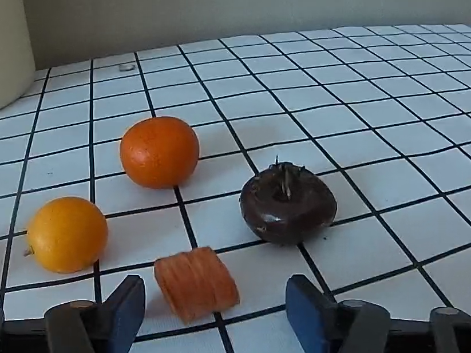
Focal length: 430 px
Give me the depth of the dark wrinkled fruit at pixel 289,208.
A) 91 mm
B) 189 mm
B

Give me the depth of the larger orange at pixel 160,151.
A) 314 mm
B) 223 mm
B

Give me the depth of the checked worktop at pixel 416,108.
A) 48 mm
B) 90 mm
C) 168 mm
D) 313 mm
D

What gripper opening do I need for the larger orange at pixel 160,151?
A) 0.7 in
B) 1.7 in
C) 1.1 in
B

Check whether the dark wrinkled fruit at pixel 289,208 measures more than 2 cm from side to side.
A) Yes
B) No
A

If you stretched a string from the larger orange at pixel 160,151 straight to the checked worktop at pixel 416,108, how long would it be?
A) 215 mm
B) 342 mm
A

